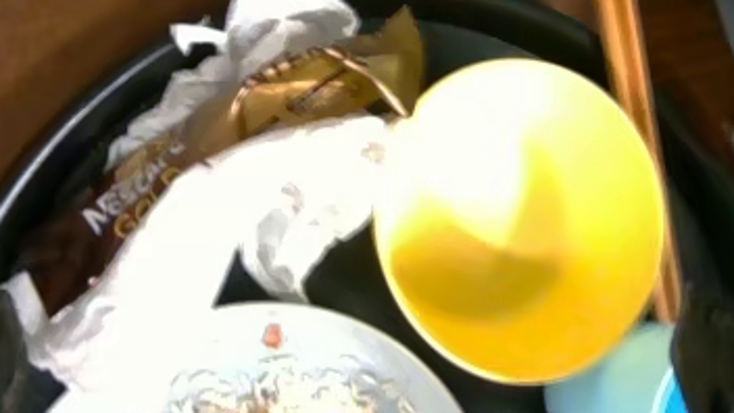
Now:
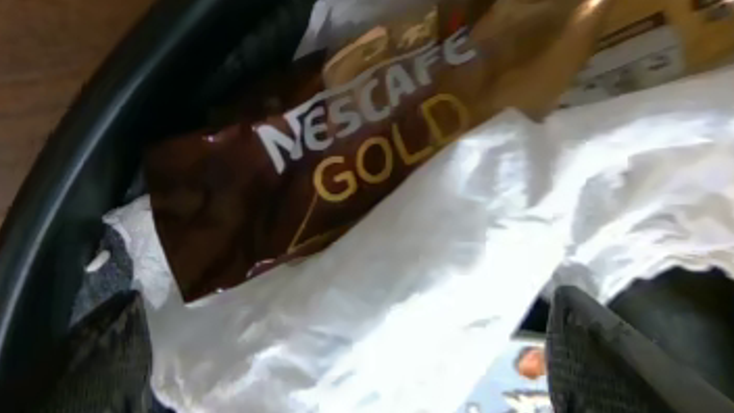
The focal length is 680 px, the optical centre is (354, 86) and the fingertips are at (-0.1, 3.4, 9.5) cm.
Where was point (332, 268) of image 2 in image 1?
[121, 254]
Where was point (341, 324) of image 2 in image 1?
[125, 276]
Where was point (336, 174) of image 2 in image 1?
[126, 223]
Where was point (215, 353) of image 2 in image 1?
[66, 323]
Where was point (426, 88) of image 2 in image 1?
[163, 168]
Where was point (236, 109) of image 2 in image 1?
[70, 205]
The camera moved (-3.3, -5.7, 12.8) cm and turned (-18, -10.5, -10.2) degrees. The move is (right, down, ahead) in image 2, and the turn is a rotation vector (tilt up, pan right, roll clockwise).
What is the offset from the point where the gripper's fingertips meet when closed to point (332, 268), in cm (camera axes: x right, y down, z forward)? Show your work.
Same point in image 1: (121, 254)
Lens distortion: small
Corrected for the turn = (121, 254) rotated by (18, 10.5, 10.2) degrees = (251, 5)
Disparity in y = 5 - 268 = -263 px
Pixels from centre = 5 - 86 = -81 px
Depth = (focal length * move down - pixels from centre * move ahead) / disparity = (680 * (-5.7) - (-81) * 12.8) / (-263) = (-3876 - (-1036.8)) / (-263) = -2839.2 / (-263) = 10.8 cm
Right of the camera = (x - centre x) * depth / focal length = (332 - 354) * 10.8 / 680 = -0.3 cm
Down from the camera = (y - centre y) * depth / focal length = (268 - 86) * 10.8 / 680 = 2.9 cm
Offset = (right, down, depth) - fingertips = (-0.3, 2.9, 10.8) - (-0.1, 3.4, 9.5) = (-0.2, -0.5, 1.3) cm
Between the fingers? maybe
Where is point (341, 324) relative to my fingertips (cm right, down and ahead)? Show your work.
Same point in image 1: (125, 276)
Lens distortion: small
Corrected for the turn = (125, 276) rotated by (18, 10.5, 10.2) degrees = (253, 25)
Disparity in y = 25 - 324 = -299 px
Pixels from centre = 25 - 86 = -61 px
Depth = (focal length * move down - pixels from centre * move ahead) / disparity = (680 * (-5.7) - (-61) * 12.8) / (-299) = (-3876 - (-780.8)) / (-299) = -3095.2 / (-299) = 10.4 cm
Right of the camera = (x - centre x) * depth / focal length = (341 - 354) * 10.4 / 680 = -0.2 cm
Down from the camera = (y - centre y) * depth / focal length = (324 - 86) * 10.4 / 680 = 3.6 cm
Offset = (right, down, depth) - fingertips = (-0.2, 3.6, 10.4) - (-0.1, 3.4, 9.5) = (-0.1, 0.2, 0.9) cm
Between the fingers? maybe
